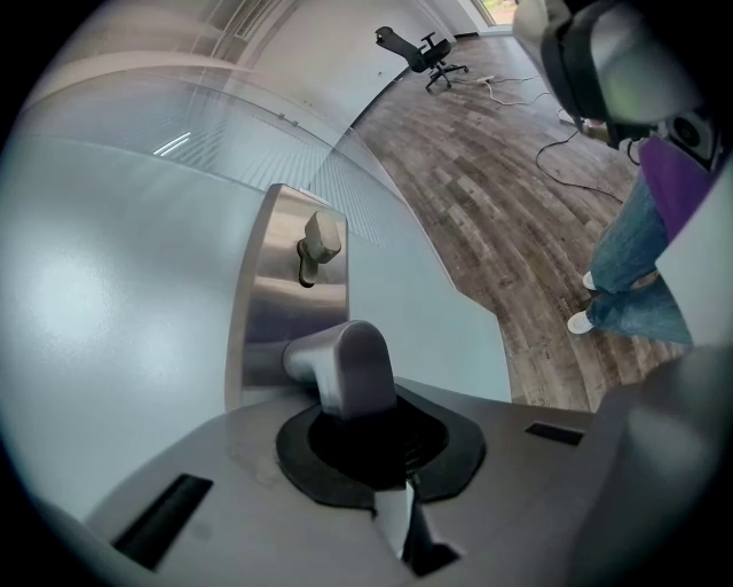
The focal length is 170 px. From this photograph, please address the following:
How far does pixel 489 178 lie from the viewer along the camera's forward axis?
0.89 metres

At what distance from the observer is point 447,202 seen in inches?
41.64

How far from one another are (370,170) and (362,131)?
1979 millimetres

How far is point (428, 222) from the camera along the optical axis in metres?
1.12

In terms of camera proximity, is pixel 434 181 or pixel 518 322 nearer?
pixel 518 322

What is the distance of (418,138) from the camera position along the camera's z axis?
4.511ft

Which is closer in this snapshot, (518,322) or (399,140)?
(518,322)

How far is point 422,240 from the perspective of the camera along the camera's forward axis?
0.98 metres

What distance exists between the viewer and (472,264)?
34.59 inches

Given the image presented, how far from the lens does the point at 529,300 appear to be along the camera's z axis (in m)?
0.66

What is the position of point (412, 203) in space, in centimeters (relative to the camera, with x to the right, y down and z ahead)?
(34.3, -68.8, 124.7)

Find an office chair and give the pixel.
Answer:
(427, 55)

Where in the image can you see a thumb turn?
(323, 239)

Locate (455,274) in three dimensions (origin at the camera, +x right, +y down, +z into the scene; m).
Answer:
(0.495, -0.097, 0.931)

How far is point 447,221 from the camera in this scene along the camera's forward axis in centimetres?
103.0

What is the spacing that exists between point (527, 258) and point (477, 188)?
0.57 m

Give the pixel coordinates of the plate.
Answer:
[288,287]

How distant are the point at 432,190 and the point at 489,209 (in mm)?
463

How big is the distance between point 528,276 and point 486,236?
322mm

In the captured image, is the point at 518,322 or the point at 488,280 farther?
the point at 488,280
